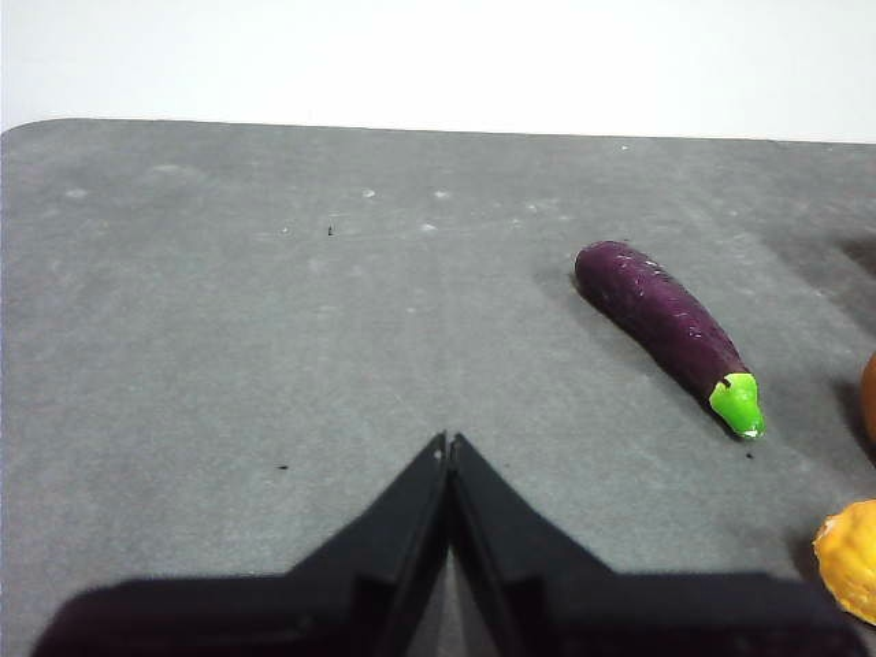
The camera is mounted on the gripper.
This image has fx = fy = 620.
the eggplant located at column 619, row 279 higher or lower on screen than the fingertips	higher
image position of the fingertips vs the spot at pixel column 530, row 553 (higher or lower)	higher
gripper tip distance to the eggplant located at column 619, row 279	11in
